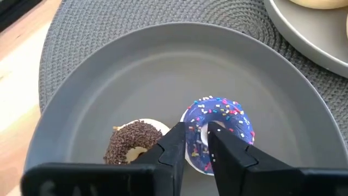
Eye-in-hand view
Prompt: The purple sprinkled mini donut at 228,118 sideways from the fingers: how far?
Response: 2.2 cm to the right

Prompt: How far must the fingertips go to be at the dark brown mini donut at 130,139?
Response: 3.8 cm

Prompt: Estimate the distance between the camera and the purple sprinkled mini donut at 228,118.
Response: 10.8 cm

